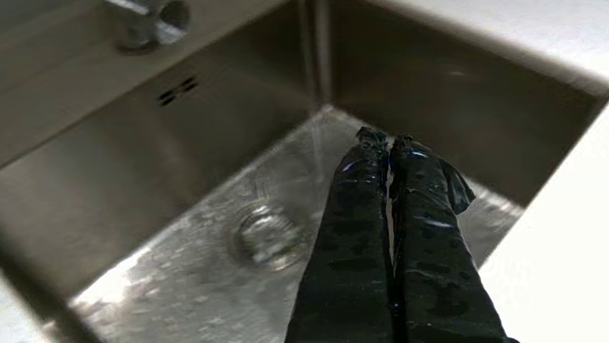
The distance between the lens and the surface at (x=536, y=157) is 23 in.
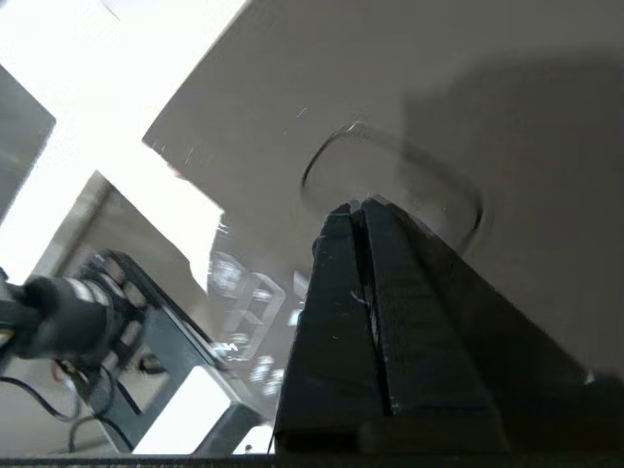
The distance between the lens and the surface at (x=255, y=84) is 7 in.
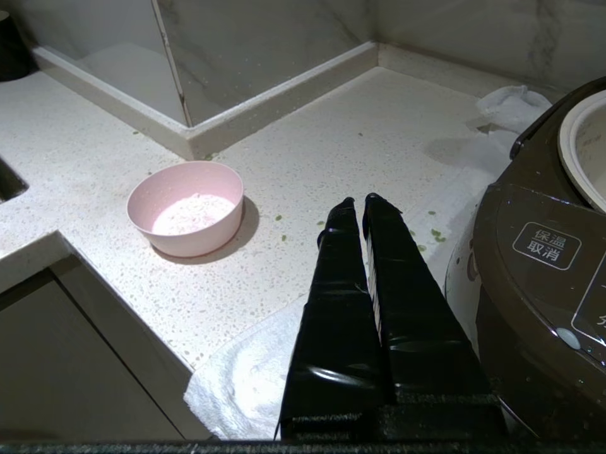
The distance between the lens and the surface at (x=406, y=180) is 20 in.
